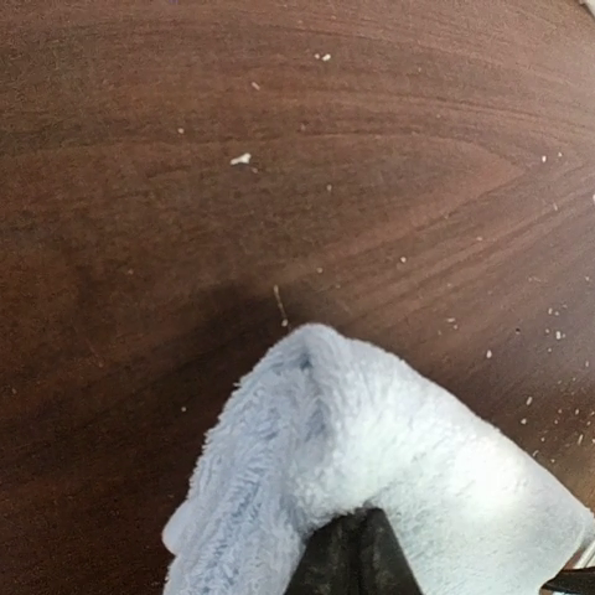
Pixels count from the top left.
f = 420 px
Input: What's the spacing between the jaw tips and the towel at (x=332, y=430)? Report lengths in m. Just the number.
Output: 0.032
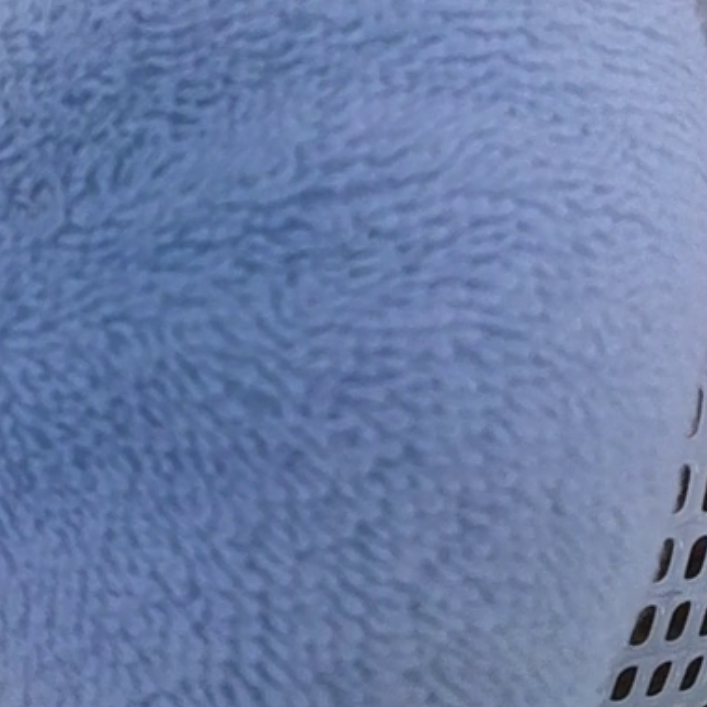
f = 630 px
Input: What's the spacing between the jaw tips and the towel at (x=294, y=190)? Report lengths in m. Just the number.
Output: 0.077
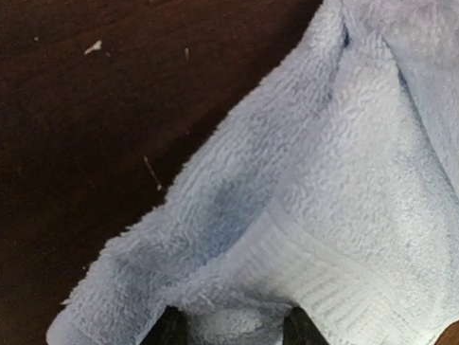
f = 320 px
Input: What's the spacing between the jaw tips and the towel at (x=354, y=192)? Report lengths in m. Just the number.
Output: 0.056
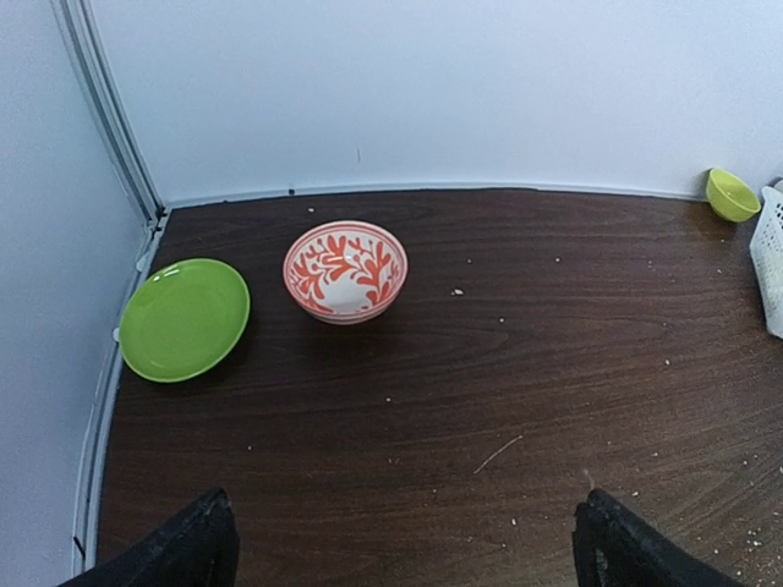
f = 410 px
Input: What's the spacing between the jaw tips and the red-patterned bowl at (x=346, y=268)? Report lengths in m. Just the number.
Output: 0.348
